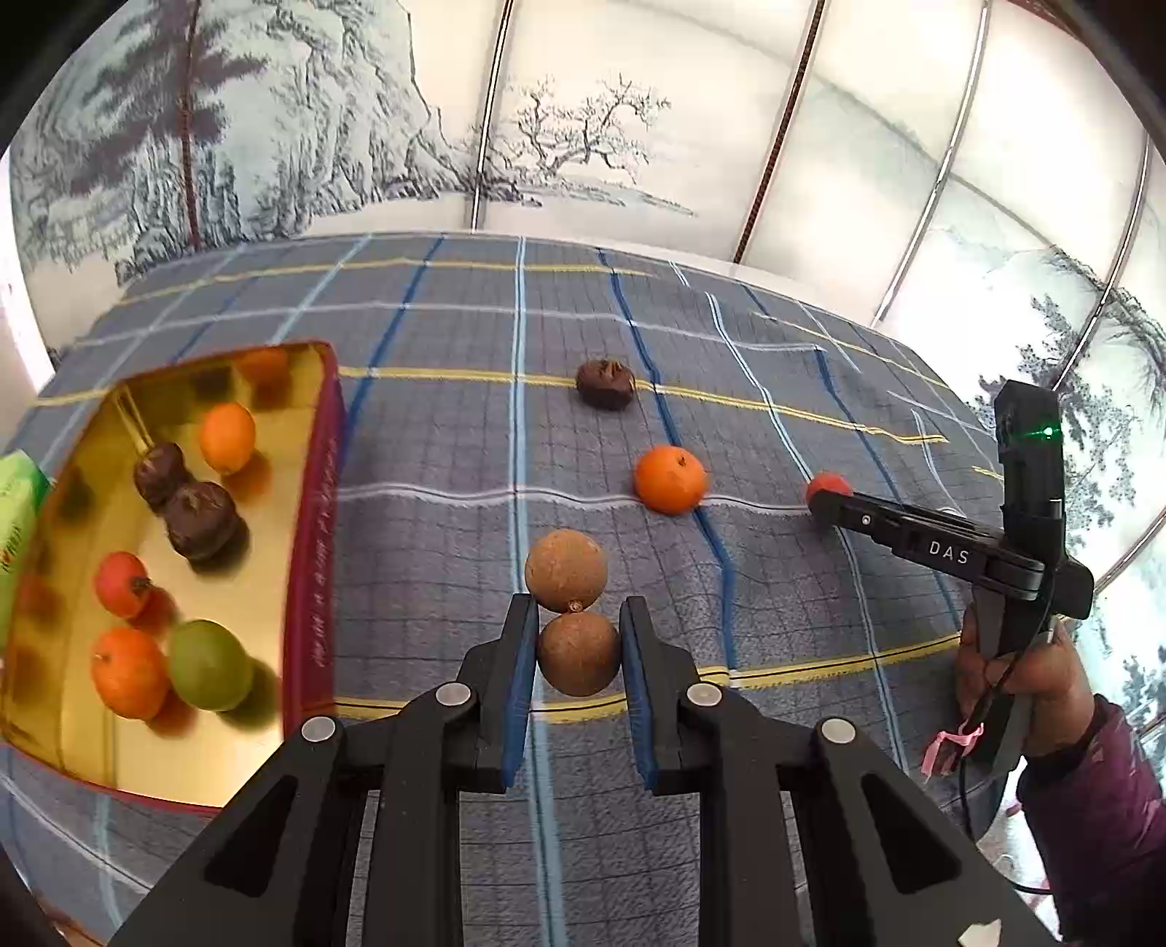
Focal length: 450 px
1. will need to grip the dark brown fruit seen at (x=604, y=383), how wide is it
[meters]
0.038
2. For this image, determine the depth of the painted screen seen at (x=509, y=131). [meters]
0.517
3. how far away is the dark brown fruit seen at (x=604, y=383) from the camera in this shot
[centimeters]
28.2
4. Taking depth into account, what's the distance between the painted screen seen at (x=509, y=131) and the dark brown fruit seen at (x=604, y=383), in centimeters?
55.6
